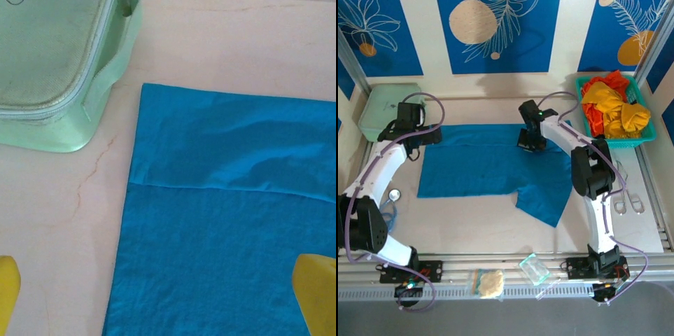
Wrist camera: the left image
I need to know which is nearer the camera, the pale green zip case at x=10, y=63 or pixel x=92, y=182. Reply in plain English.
The pale green zip case at x=10, y=63 is closer.
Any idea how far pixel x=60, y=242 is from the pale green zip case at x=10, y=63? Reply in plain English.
Roughly 6.7 inches in a straight line.
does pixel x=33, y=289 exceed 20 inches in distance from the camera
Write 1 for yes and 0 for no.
0
